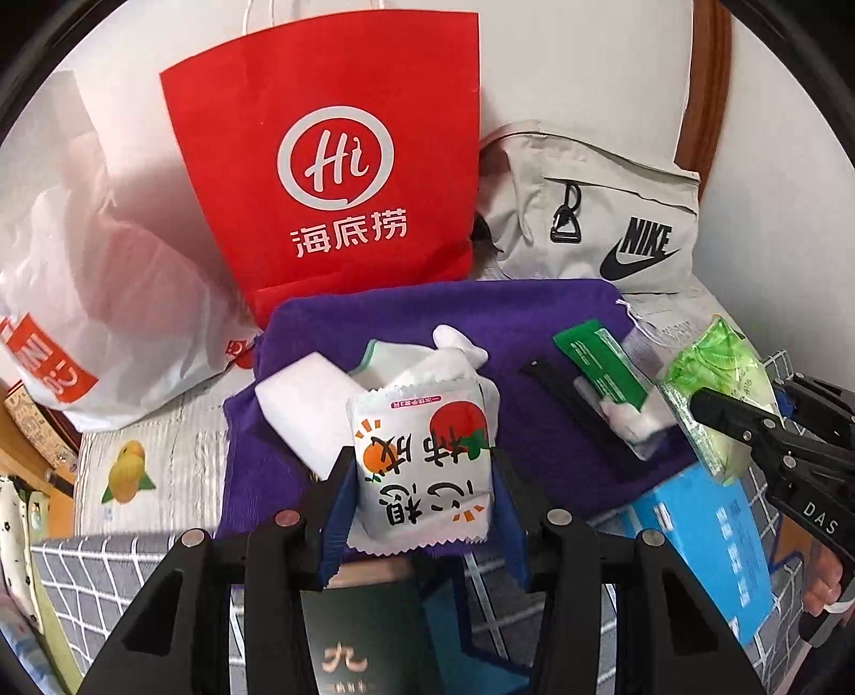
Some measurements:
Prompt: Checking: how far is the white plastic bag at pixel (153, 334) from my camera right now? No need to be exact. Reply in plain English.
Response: The camera is 19 cm from the white plastic bag at pixel (153, 334).

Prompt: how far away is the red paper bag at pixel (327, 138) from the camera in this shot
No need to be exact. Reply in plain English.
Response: I'd estimate 18 cm.

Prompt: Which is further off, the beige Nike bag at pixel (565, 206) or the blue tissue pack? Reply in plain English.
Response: The beige Nike bag, it's more distant.

